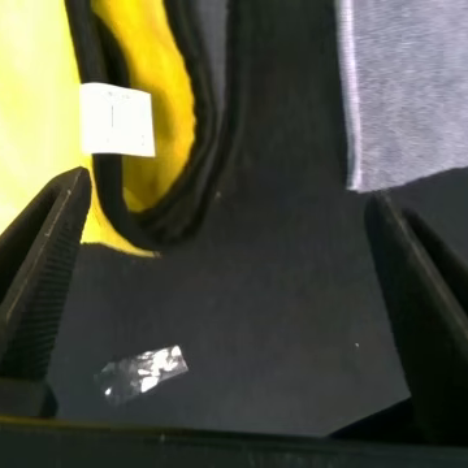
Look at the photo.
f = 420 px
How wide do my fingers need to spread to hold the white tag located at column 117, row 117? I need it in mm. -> 25 millimeters
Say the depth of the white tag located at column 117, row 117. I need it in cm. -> 14.3 centimeters
